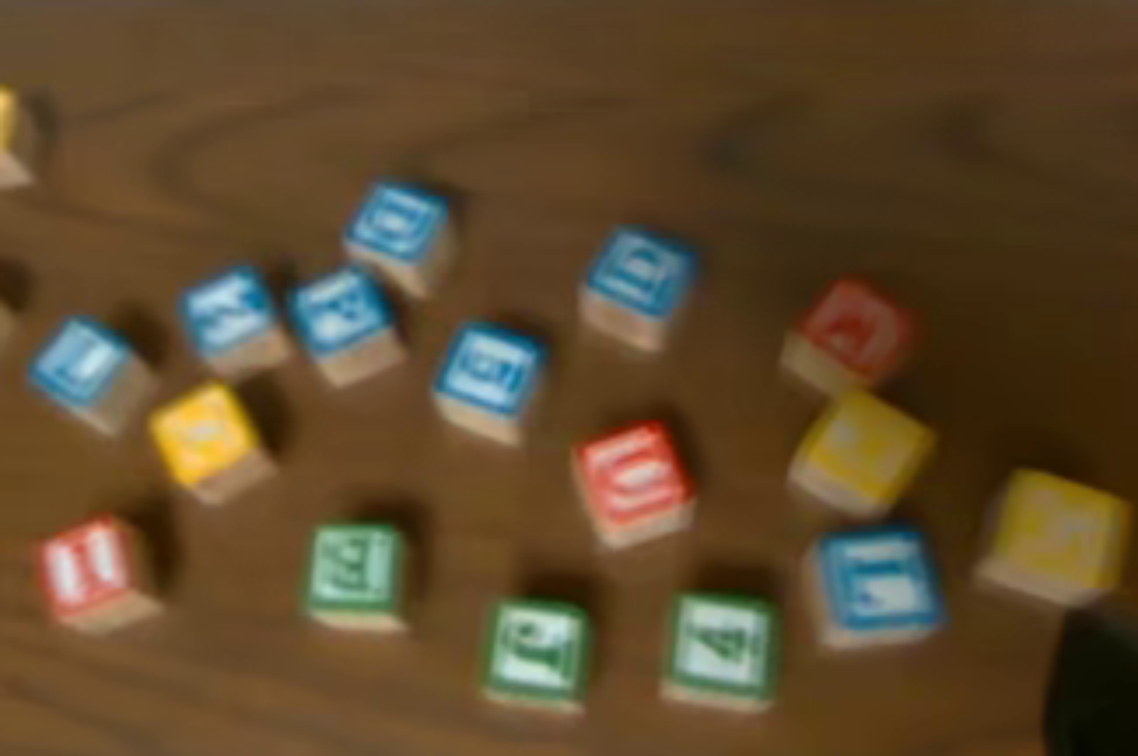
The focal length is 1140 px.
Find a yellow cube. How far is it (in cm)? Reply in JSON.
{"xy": [204, 428], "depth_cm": 41.4}
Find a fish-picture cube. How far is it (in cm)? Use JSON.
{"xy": [863, 449], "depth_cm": 37.5}
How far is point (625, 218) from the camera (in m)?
0.460
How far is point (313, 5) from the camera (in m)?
0.535
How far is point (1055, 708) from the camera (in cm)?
9.4
